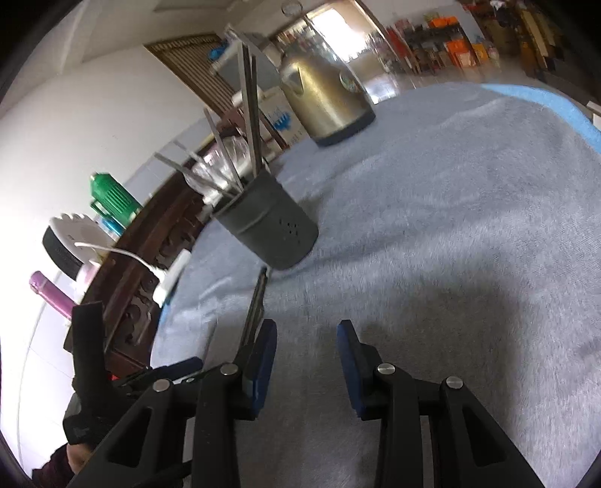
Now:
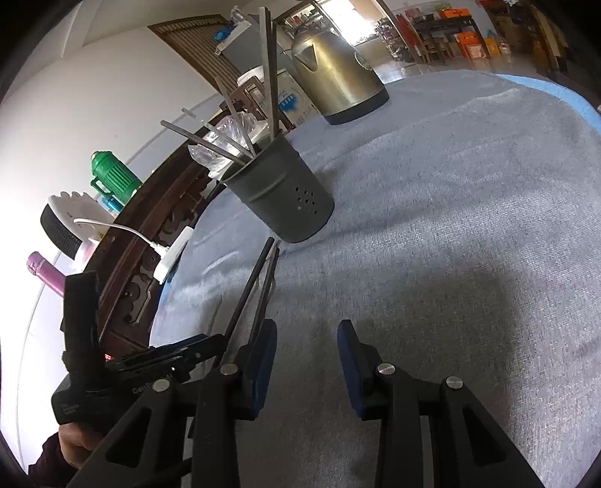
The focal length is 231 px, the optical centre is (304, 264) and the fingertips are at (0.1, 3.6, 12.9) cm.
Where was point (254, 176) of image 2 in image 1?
[240, 211]
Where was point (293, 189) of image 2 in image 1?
[277, 222]
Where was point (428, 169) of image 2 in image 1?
[408, 192]
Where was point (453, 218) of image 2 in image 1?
[426, 244]
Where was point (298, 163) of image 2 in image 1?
[282, 196]
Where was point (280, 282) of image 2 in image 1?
[268, 308]
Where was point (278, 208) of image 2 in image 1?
[265, 239]
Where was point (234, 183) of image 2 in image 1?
[222, 217]
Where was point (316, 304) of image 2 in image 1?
[299, 329]
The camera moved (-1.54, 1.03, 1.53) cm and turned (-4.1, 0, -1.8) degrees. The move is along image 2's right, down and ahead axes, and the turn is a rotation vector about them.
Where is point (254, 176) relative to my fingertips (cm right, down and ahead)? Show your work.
In image 1: (240, 211)
Lens distortion: too large to triangulate
Estimated depth ≈ 18.7 cm
Right of the camera ≈ -4.3 cm
Down from the camera ≈ -7.6 cm
Offset = (right, down, depth) - fingertips = (-4.3, -7.6, 18.7) - (0.1, 3.6, 12.9) = (-4.4, -11.2, 5.8) cm
Would closing now pinch that exact spot? no
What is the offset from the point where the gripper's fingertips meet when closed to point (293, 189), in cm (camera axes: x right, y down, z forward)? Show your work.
In image 1: (277, 222)
Lens distortion: small
With the camera's turn undone = (277, 222) rotated by (4.1, 0, 1.8) degrees = (278, 204)
Parallax in x = 278 - 293 = -15 px
Pixels from centre = 278 - 304 = -26 px
Depth = (focal length * move right - pixels from centre * move ahead) / parallax = (231 * (-1.54) - (-26) * 1.53) / (-15) = (-355.74 - (-39.78)) / (-15) = -315.96 / (-15) = 21.1 cm
Right of the camera ≈ -1.0 cm
Down from the camera ≈ -7.1 cm
Offset = (right, down, depth) - fingertips = (-1.0, -7.1, 21.1) - (0.1, 3.6, 12.9) = (-1.1, -10.7, 8.2) cm
Would closing now pinch that exact spot? no
